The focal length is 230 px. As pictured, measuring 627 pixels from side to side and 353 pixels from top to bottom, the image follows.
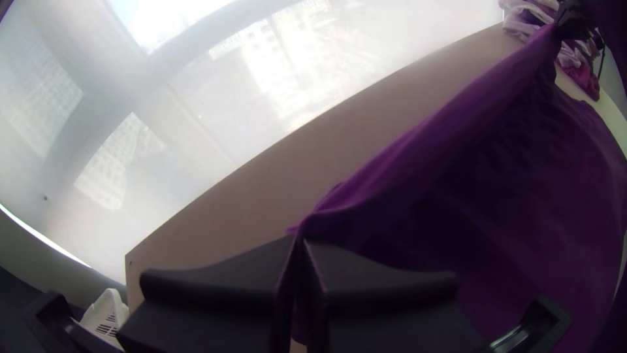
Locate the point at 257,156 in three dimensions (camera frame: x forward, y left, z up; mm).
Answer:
(326, 58, 36)

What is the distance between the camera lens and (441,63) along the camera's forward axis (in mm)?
299

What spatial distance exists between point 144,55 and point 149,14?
0.070 metres

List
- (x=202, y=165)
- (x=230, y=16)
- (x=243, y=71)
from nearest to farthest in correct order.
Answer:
(x=230, y=16) → (x=243, y=71) → (x=202, y=165)

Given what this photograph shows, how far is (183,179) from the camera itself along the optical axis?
0.431m

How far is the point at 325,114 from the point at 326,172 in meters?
0.105

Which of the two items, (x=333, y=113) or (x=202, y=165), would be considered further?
(x=202, y=165)

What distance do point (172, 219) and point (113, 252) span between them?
1.249 ft

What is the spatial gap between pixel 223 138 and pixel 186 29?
0.716 feet

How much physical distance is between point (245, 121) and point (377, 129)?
24.5cm

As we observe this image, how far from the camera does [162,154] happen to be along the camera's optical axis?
14.81 inches

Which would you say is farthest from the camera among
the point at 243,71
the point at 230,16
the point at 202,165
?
the point at 202,165

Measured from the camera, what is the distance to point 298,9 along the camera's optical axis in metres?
0.298

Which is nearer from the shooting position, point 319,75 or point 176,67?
point 176,67

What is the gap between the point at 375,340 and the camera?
0.032m

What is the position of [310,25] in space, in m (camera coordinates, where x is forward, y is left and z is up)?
(0.325, -0.022, 0.269)

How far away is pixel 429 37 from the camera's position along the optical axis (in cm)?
37.2

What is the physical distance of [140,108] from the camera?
0.302 metres

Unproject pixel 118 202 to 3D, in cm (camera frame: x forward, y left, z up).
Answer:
(38.8, 40.2, -4.9)

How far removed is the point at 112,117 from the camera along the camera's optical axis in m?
0.282

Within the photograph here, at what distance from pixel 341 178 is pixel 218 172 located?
0.296 metres

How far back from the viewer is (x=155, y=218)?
1.513ft

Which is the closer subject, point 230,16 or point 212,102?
point 230,16
